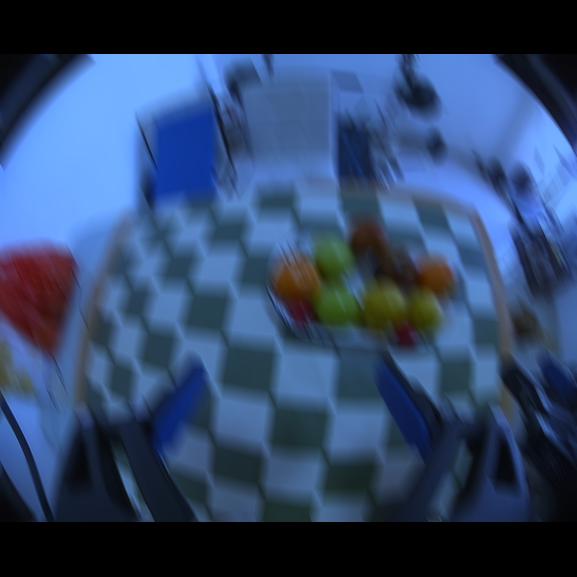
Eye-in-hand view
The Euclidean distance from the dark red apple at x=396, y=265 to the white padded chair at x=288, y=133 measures 33.3 inches.
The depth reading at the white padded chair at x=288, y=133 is 29.8 inches.
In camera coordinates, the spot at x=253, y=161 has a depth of 34.6 inches.
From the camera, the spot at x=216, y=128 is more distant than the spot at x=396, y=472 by 19.3 inches.
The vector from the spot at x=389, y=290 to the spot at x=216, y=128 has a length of 37.6 inches.
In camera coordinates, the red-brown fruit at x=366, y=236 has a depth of 10.3 inches.
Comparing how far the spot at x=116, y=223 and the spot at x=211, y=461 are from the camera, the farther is the spot at x=116, y=223.
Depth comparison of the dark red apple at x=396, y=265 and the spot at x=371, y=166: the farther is the spot at x=371, y=166.
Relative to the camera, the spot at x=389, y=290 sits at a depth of 9.5 inches.
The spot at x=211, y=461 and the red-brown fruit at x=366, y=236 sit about 14.7 inches from each other.
